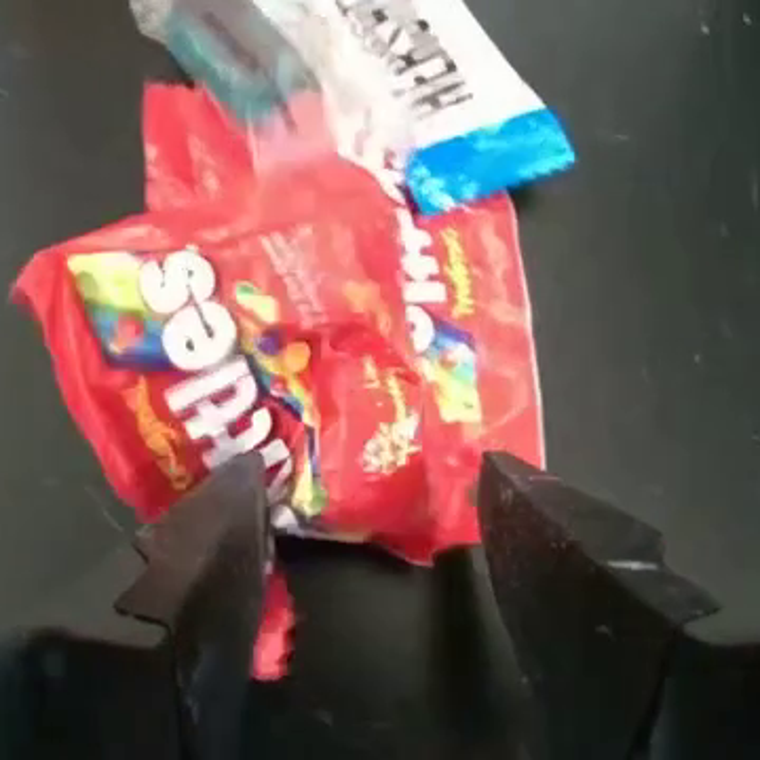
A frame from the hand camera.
From the tips of the fingers, how far is it to the blue-and-white candy near 410,85 in centimeters? Digits only.

8.4

What's the spacing between the jaw tips and the red candy packet near 260,362 in centimeters? Digits only.

2.7

